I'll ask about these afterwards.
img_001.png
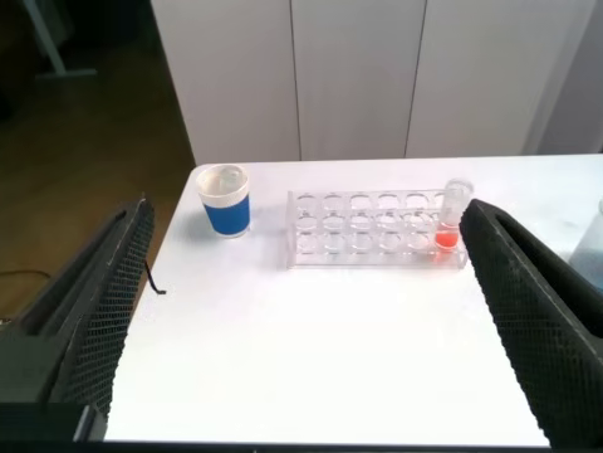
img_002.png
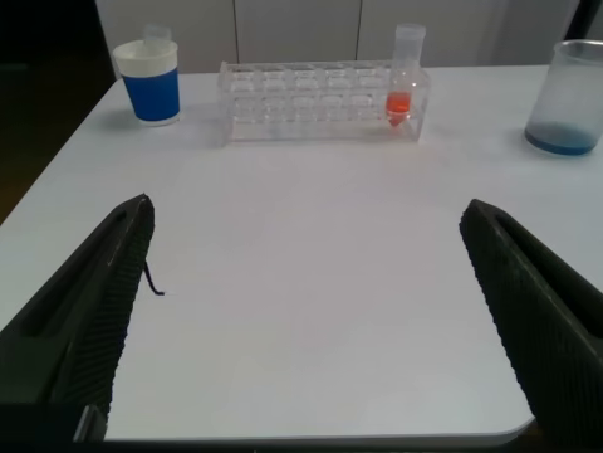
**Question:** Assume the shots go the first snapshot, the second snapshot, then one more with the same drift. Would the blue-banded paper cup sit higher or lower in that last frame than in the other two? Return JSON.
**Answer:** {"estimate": "higher"}

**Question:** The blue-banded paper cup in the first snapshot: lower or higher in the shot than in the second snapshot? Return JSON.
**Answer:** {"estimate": "lower"}

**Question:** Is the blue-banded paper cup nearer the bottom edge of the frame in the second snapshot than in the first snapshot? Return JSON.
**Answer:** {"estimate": "no"}

